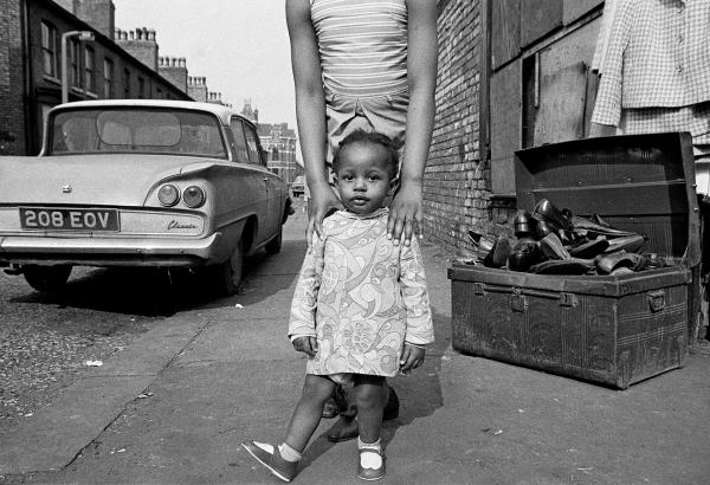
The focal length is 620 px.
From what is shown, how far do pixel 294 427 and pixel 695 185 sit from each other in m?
2.61

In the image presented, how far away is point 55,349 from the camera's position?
13.0 feet

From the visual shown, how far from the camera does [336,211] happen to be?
2260 mm

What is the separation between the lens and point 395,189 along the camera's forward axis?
238cm

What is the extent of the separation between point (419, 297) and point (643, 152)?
235 cm

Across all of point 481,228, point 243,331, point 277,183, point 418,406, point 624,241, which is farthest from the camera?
point 277,183

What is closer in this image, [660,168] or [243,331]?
[660,168]

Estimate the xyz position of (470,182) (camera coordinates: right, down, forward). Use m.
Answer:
(1.42, -0.74, 7.63)

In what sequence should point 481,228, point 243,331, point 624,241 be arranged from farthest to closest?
1. point 481,228
2. point 243,331
3. point 624,241

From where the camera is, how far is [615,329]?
2943mm

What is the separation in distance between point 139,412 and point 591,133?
3.71 m

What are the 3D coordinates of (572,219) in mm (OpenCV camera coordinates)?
(1371, -146, 3908)

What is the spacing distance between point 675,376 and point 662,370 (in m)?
0.08

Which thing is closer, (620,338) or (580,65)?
(620,338)

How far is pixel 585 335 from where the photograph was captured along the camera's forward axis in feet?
10.1

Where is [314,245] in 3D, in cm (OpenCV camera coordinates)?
(-14, 1, 218)

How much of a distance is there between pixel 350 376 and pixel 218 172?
324 cm

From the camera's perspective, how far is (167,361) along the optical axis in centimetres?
368

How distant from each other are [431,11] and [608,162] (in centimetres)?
221

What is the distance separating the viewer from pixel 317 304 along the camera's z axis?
2.18 metres

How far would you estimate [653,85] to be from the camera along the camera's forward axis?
394cm

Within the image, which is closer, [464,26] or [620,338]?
[620,338]

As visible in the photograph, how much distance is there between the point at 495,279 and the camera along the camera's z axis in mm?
3439
